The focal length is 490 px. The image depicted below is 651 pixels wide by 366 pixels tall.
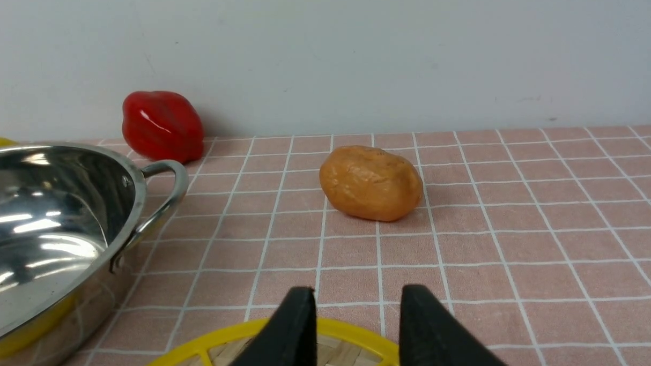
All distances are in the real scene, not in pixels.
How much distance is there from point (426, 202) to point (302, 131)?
0.218 meters

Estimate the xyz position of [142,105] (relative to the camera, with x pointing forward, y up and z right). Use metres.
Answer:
(0.528, 0.083, -0.194)

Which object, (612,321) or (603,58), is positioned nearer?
(612,321)

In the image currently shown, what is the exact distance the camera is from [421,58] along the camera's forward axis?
1.767 ft

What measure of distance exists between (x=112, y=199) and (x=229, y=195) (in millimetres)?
113

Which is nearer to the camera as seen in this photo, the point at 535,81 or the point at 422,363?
the point at 422,363

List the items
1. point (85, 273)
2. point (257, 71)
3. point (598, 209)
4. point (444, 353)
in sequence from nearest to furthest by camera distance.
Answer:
1. point (444, 353)
2. point (85, 273)
3. point (598, 209)
4. point (257, 71)

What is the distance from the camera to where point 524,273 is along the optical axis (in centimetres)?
35.3

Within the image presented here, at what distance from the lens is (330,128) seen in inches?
23.64

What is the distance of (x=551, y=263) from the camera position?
14.16 inches

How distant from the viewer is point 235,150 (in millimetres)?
583

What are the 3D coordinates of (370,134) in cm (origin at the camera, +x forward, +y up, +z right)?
(58.8, 5.9, 5.5)

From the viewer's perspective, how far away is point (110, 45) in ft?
1.864

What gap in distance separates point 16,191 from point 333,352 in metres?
0.325

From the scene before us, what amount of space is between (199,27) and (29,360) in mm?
377

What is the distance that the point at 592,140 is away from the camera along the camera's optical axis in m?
0.518

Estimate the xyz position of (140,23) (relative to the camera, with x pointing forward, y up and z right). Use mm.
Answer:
(550, 175, -203)

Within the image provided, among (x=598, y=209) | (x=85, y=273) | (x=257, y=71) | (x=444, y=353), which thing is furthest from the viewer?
(x=257, y=71)

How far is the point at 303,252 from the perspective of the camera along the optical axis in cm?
40.1

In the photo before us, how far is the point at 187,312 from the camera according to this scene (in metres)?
0.355

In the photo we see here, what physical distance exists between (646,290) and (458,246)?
0.130 m

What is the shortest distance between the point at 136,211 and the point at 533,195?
0.334 meters

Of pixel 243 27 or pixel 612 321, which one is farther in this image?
pixel 243 27
